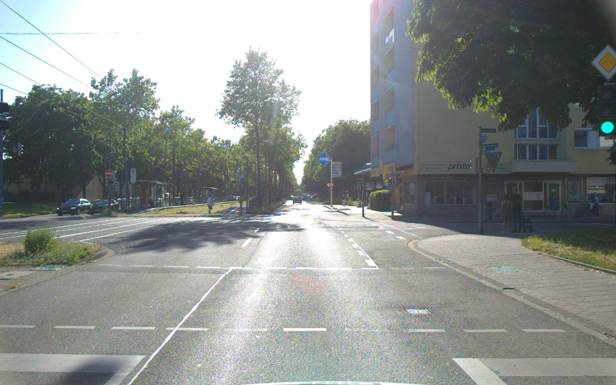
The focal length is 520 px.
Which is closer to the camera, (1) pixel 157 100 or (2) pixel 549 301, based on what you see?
(2) pixel 549 301

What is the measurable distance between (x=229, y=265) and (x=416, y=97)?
102 ft

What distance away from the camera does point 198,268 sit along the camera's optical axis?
35.1 ft

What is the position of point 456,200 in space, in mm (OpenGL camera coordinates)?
(11322, -827, -40827)

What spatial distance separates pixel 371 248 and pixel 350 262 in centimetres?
289

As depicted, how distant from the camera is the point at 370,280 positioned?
9.32 m

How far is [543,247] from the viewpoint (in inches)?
503

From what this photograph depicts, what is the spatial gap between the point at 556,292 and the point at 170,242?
38.2 ft

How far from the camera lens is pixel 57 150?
67088 millimetres

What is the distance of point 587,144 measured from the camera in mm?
40321

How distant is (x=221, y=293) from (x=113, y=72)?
1680 inches

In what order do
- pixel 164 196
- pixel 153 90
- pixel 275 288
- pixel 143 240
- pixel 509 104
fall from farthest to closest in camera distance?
pixel 164 196, pixel 153 90, pixel 143 240, pixel 509 104, pixel 275 288

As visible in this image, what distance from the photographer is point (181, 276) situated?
9711 mm

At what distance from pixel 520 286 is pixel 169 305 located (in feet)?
18.7

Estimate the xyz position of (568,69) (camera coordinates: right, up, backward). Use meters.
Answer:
(5.34, 2.40, -10.82)

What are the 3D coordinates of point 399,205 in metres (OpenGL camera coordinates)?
(7.62, -1.34, -45.80)

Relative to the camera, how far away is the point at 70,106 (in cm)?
6819

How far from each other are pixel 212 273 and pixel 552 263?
691 centimetres

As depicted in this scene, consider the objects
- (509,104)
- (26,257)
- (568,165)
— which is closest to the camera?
(26,257)

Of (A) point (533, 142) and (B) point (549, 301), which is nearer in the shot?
(B) point (549, 301)

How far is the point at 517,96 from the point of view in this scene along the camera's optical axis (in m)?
15.5

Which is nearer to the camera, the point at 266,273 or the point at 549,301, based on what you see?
the point at 549,301

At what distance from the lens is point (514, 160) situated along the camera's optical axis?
128ft
